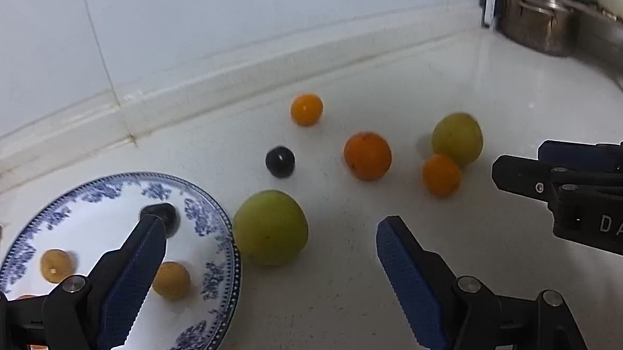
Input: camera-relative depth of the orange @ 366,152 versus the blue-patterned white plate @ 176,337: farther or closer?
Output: Farther.
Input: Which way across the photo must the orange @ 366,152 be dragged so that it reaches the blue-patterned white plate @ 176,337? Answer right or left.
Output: Left.
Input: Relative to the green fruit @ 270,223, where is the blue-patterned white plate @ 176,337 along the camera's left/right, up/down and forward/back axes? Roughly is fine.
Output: Left: 56 mm; down: 69 mm; back: 28 mm.
